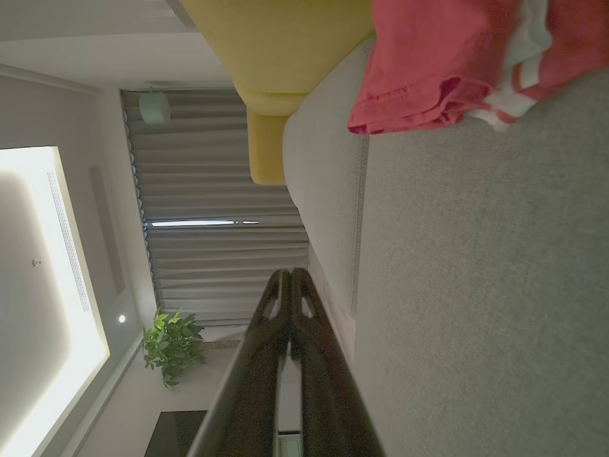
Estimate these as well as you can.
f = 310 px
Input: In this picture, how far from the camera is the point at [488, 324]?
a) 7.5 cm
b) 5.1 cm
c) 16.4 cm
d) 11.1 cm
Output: c)
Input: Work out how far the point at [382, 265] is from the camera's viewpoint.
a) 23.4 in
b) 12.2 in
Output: b)
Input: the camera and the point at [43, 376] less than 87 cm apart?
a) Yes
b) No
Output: b)
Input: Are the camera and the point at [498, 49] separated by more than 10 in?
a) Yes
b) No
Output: b)
